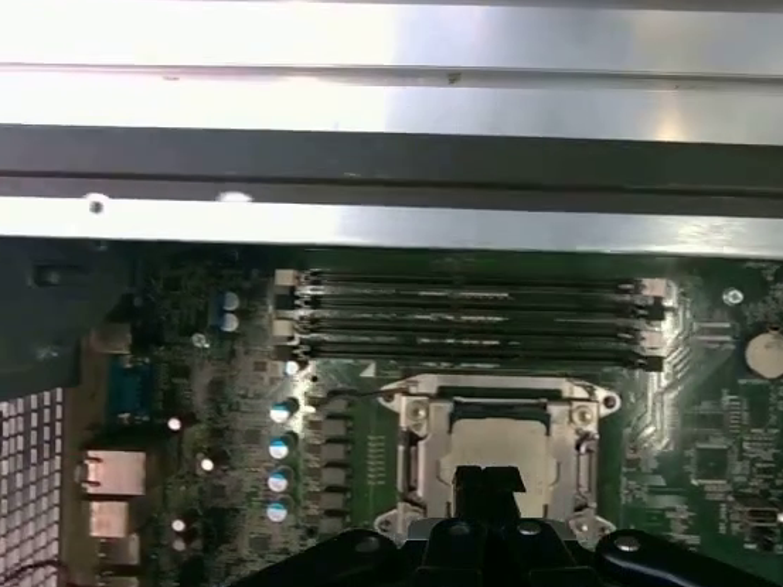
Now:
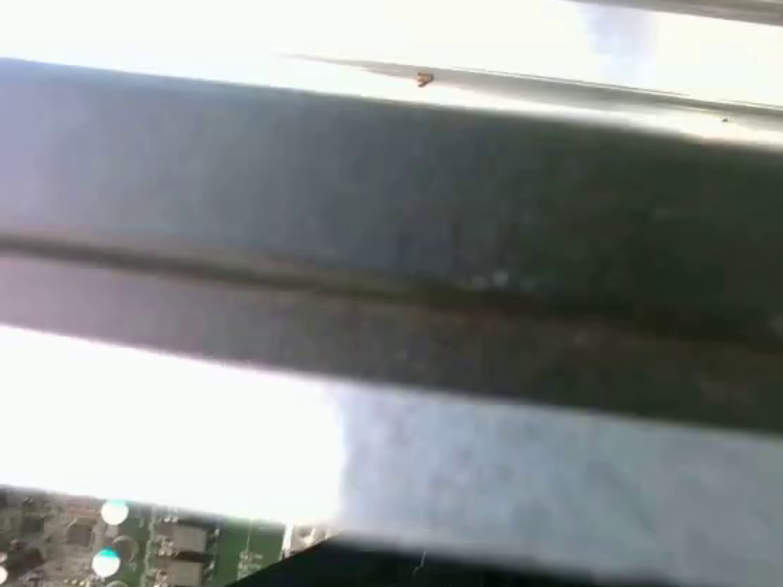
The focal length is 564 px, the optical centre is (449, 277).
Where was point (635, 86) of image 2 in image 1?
[613, 69]
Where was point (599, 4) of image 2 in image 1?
[581, 7]
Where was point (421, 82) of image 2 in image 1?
[451, 80]
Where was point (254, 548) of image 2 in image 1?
[377, 431]
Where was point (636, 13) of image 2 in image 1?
[609, 11]
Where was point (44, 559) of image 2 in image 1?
[229, 456]
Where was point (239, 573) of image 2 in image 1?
[369, 450]
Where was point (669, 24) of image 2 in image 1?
[635, 18]
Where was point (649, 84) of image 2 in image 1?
[624, 65]
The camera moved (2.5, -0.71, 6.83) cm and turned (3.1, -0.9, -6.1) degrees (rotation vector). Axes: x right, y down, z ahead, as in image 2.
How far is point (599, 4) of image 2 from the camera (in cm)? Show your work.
In image 1: (581, 7)
Lens distortion: small
With the camera's turn undone = (581, 7) rotated by (-3.1, 0.9, 6.1) degrees = (613, 58)
Parallax in y = 58 - 4 = 54 px
Pixels from centre = 58 - 277 = -219 px
Depth = (focal length * move down - pixels from centre * move ahead) / parallax = (564 * (-0.71) - (-219) * 6.83) / 54 = (-400.44 - (-1495.77)) / 54 = 1095.33 / 54 = 20.3 cm
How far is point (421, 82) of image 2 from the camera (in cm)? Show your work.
In image 1: (451, 80)
Lens distortion: small
With the camera's turn undone = (451, 80) rotated by (-3.1, 0.9, 6.1) degrees = (479, 115)
Parallax in x = 479 - 421 = 58 px
Pixels from centre = 479 - 449 = 30 px
Depth = (focal length * move right - pixels from centre * move ahead) / parallax = (564 * 2.5 - 30 * 6.83) / 58 = (1410 - 204.9) / 58 = 1205.1 / 58 = 20.8 cm
